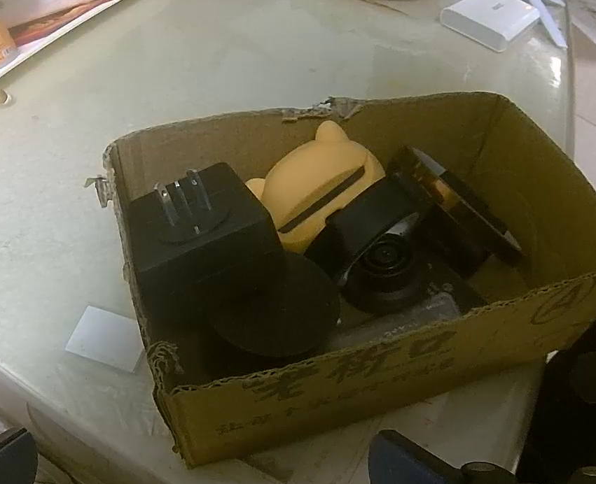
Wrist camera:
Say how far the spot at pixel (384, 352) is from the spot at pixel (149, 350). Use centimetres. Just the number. 8.1
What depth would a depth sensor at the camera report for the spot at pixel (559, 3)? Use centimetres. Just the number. 67.4
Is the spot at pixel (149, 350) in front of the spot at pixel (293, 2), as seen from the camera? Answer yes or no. Yes.
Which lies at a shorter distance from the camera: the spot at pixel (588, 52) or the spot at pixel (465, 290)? spot at pixel (465, 290)
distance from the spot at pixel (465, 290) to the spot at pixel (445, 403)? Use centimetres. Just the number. 5.9
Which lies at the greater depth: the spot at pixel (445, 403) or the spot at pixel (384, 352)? spot at pixel (445, 403)
